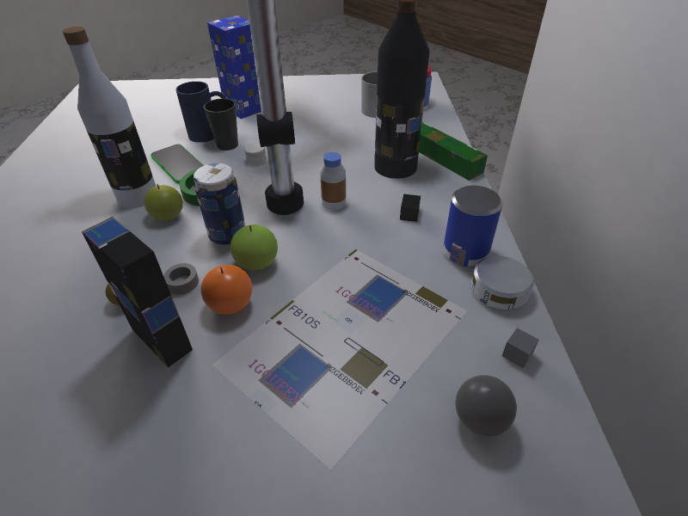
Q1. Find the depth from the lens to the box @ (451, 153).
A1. 921 millimeters

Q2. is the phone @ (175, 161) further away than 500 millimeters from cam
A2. yes

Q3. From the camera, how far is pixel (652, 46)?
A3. 823 millimeters

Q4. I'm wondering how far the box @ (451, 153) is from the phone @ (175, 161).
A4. 568 millimeters

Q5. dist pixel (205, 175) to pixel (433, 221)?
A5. 394 millimeters

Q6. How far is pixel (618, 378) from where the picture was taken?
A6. 956 millimeters

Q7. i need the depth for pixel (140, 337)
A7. 639 millimeters

